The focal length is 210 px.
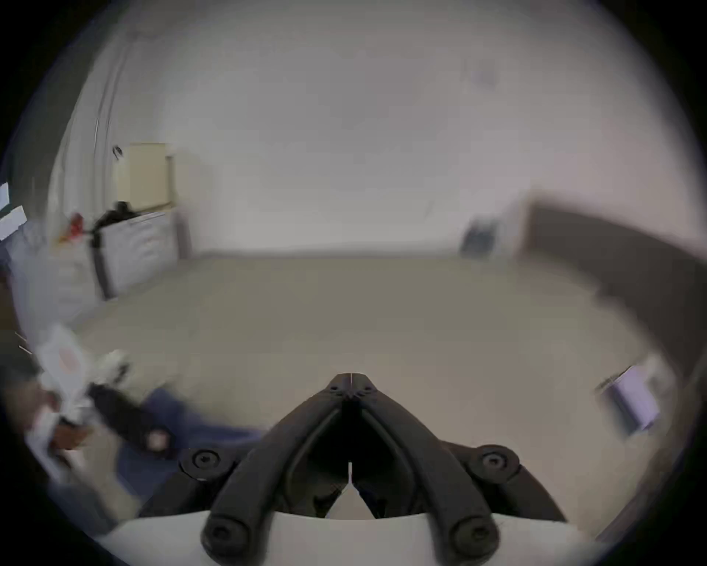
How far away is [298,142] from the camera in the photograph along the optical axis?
42.4 centimetres

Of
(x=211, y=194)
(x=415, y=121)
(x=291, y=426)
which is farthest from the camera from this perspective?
(x=211, y=194)

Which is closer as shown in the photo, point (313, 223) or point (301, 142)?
point (301, 142)

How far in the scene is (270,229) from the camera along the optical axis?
0.537 meters

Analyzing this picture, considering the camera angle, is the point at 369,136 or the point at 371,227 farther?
the point at 371,227

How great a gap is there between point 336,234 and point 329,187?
128 mm

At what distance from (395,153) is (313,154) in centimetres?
20.3

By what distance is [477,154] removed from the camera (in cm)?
44.3

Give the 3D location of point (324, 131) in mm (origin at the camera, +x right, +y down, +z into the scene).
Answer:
(-70, -365, 413)

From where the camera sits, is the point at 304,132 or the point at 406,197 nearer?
the point at 304,132

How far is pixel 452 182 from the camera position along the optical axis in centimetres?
49.0

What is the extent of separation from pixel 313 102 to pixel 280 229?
0.346 metres

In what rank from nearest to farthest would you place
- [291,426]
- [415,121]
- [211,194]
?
[291,426]
[415,121]
[211,194]

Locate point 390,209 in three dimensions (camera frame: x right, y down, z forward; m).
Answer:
(0.099, -0.196, 0.530)

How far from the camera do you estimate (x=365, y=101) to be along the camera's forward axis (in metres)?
0.374

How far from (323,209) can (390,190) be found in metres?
0.180

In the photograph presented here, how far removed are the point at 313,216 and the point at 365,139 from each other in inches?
9.44

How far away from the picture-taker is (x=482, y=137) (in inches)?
16.34

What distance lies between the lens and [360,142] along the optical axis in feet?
1.423

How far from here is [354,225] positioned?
0.546 m

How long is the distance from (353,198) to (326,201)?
7.0 centimetres

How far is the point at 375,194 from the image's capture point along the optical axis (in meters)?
0.506

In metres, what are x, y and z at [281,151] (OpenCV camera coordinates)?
(-0.177, -0.327, 0.432)
